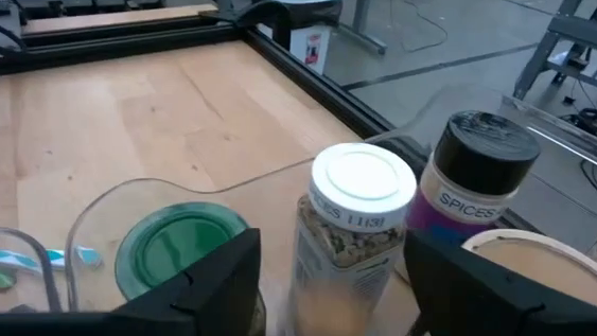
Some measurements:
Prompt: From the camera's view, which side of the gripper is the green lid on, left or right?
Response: left

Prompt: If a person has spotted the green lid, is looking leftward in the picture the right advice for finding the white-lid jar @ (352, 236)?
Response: no

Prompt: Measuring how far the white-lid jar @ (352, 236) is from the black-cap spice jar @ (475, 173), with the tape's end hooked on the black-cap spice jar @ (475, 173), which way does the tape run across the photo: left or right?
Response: left

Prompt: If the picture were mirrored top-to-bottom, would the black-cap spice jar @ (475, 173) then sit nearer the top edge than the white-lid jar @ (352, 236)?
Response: no

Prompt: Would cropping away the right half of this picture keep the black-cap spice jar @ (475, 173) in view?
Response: no

